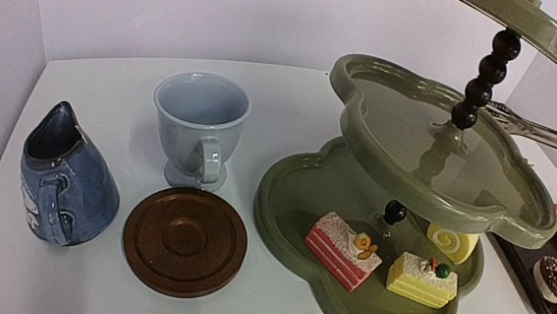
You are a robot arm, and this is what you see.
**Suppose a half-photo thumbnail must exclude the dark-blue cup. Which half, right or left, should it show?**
right

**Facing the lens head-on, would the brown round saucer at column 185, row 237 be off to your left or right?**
right

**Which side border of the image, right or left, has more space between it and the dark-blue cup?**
right

